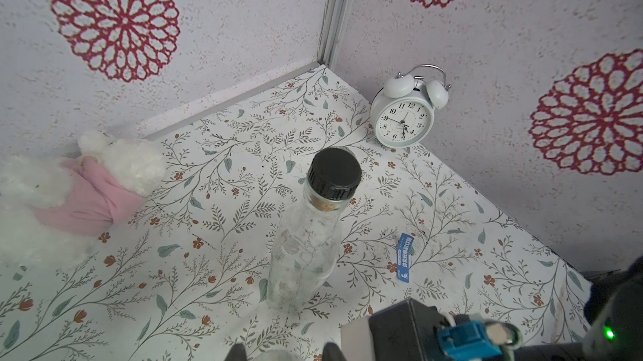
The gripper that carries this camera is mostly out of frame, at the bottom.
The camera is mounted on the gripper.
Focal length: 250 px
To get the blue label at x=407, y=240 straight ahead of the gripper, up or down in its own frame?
down
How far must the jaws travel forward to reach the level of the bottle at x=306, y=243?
9.9 centimeters
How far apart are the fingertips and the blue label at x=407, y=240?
37.5 centimeters
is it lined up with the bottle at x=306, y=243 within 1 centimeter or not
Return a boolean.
false
